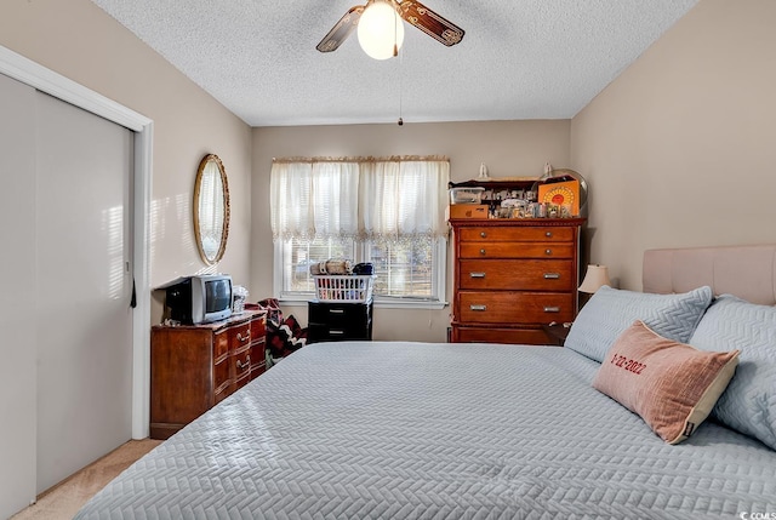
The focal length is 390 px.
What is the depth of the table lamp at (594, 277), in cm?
290.8
